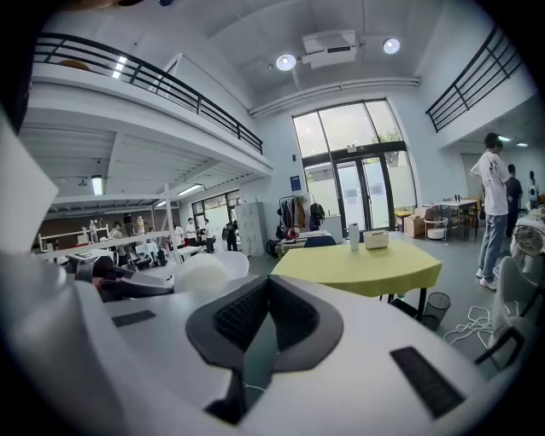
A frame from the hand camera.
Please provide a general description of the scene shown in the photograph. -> The photograph shows a spacious indoor workspace with a high ceiling, an upper level with black railings, and tall windows around a glass door. Several people are present among tables, chairs and equipment. Dark gripper jaws are visible in the foreground.
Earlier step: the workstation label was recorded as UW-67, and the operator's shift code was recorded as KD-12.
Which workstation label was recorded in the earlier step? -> The recorded workstation label was UW-67.
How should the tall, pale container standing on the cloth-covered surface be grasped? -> Gently around its sides, keeping it upright.
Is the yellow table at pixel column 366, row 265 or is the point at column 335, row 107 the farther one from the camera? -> the point at column 335, row 107
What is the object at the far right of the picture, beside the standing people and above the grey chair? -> An electric fan.
